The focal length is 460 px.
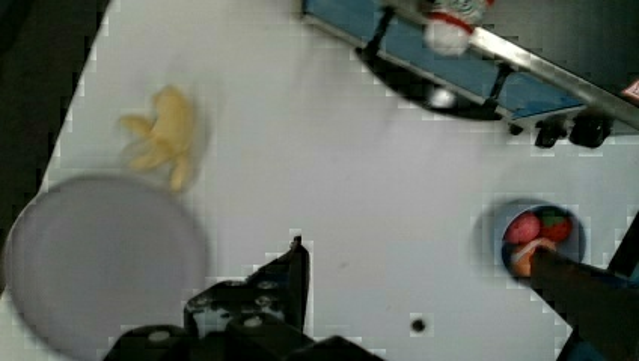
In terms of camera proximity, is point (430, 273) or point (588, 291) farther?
point (430, 273)

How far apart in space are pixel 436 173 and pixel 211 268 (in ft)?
0.88

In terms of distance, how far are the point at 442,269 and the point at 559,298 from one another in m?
0.37

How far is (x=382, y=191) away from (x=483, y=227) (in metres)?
0.12

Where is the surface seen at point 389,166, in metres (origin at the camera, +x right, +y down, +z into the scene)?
(0.071, -0.011, 0.524)

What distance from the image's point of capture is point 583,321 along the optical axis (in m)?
0.14

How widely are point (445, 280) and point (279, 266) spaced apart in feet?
1.35

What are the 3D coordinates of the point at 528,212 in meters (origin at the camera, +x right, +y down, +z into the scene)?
(0.220, 0.041, 0.508)

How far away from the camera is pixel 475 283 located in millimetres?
509

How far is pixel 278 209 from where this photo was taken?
0.52 m

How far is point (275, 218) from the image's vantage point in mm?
516

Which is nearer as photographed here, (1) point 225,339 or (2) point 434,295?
(1) point 225,339

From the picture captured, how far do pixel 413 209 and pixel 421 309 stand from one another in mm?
108

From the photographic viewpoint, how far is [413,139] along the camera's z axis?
0.53m

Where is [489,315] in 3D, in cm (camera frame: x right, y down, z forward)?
(17.6, 15.1, 50.5)

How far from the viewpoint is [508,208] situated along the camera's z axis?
1.689 ft

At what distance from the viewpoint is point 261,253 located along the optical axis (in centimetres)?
51.2

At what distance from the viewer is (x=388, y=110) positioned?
0.53m

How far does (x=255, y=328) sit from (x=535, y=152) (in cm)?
49.5

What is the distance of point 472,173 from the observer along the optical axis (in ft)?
1.70
